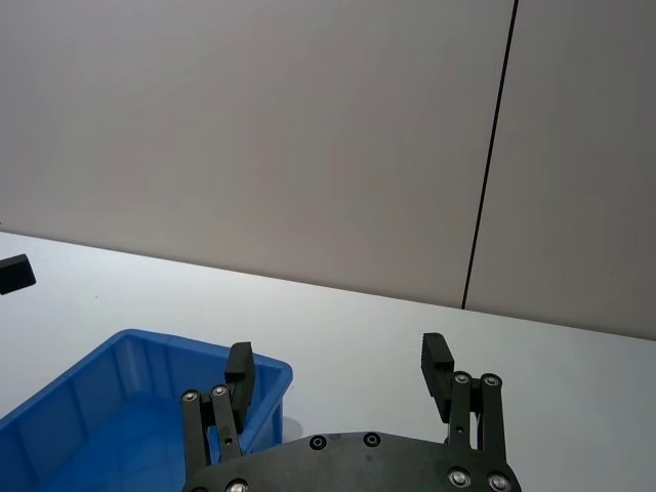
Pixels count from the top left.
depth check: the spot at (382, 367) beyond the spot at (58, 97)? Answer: Nope
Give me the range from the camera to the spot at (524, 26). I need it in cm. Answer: 42.3
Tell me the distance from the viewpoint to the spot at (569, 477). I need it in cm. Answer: 32.7
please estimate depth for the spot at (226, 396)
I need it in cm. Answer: 13.9
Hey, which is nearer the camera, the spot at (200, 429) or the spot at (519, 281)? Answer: spot at (200, 429)
